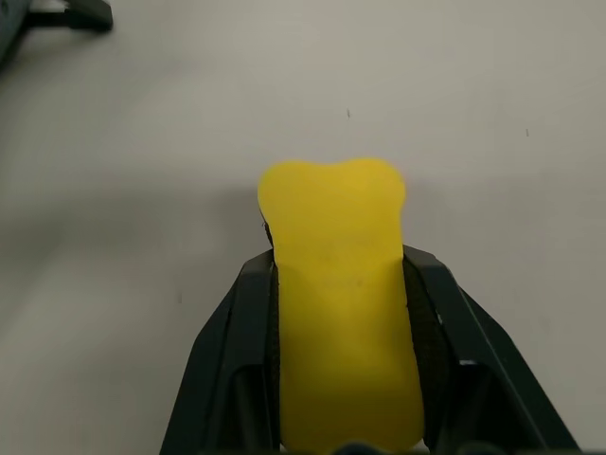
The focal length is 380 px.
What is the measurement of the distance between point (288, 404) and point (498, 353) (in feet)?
0.130

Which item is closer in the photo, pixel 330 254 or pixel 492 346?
pixel 492 346

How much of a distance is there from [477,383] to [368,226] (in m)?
0.042

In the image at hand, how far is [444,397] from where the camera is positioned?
0.064m

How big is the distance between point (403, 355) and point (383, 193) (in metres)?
0.040

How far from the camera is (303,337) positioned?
0.257 feet

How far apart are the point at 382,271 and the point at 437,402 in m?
0.029

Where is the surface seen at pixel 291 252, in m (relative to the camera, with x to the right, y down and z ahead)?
(-0.002, 0.006, 0.088)

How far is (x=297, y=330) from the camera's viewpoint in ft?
0.259

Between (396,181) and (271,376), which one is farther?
(396,181)

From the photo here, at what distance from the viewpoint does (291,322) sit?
0.262 feet

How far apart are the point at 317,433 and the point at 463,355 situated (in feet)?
0.103

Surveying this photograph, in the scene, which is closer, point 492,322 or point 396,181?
point 492,322

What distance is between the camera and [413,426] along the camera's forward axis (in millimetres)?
71

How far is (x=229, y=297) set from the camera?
0.076 m

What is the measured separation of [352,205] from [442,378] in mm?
45

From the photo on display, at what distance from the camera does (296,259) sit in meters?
0.087

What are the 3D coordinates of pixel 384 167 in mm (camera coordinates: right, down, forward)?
(23, -16, 100)

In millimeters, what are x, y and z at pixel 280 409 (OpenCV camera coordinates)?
(-3, 36, 73)

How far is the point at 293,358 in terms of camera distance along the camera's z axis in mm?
76

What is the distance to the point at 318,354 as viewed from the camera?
3.02 inches
